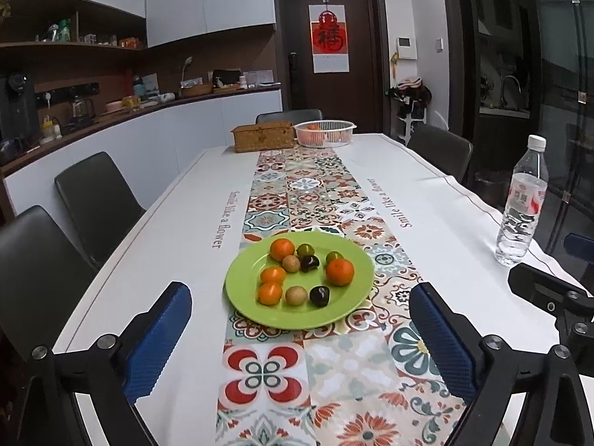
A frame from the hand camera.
(1) With the gripper camera fixed, should the plastic bottle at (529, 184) be shifted right or left to centre it horizontally?
Solution: Left
(2) To get to the wicker box at (267, 136), which way along the depth axis does the green plate at (241, 278) move, closer to the camera or farther from it?
Solution: Farther
(3) If the larger orange at (339, 269) were picked up and set down at the plastic bottle, which way would it have moved across the image: left or right?
Solution: Right
(4) To place the green plate at (241, 278) at the plastic bottle, which direction across the image would it travel, left or right?
Solution: Right
(5) With the plastic bottle as reference, answer right or left: where is the wicker box at (267, 136) in the image?
Solution: Left
